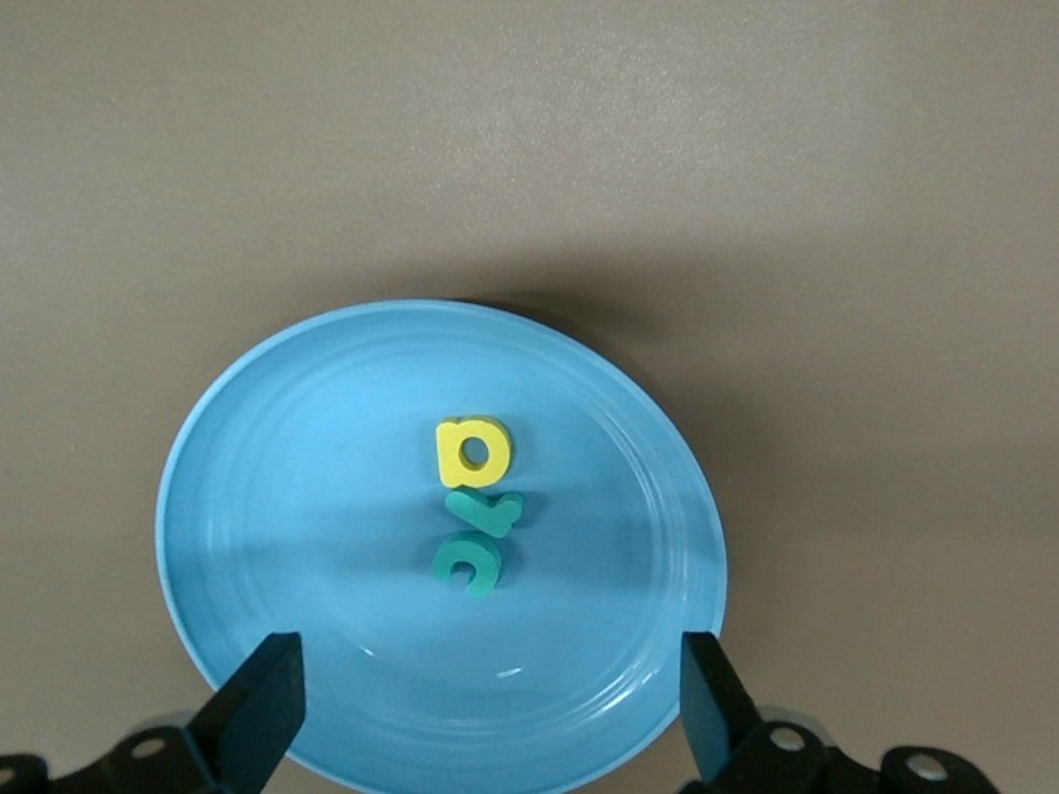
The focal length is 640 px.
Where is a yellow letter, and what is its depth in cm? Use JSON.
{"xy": [457, 470], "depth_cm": 22.0}
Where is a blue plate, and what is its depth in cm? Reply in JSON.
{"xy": [303, 520], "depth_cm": 23.7}
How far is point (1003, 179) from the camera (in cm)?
19.6
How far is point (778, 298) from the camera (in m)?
0.211
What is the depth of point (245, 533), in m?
0.236
